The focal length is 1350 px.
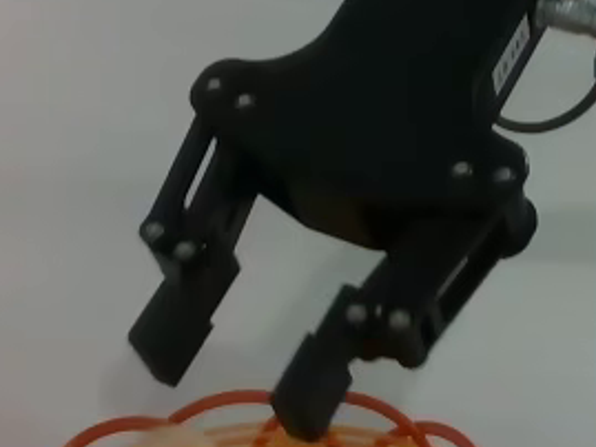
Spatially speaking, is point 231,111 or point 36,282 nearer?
point 231,111

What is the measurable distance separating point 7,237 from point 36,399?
0.122m

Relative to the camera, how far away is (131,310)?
0.528 meters

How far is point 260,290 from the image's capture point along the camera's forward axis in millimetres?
548

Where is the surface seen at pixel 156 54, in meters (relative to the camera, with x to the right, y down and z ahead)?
(-0.080, -0.097, 0.788)

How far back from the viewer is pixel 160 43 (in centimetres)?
80.3

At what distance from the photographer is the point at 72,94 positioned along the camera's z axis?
28.43 inches

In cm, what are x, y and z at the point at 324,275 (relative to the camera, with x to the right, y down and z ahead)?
(1.1, 2.2, 56.2)

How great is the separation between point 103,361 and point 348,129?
0.217 m

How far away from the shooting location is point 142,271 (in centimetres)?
55.7

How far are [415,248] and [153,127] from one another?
0.414 m

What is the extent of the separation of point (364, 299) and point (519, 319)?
261 mm

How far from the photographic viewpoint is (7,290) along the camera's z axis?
21.11 inches

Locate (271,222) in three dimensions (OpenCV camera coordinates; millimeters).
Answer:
(-12, 0, 603)

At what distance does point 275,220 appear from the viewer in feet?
1.988

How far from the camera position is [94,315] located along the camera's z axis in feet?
1.716

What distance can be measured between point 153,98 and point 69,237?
6.43 inches

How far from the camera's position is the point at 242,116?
31.5cm

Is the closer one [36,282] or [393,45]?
[393,45]

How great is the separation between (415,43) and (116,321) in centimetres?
23.9
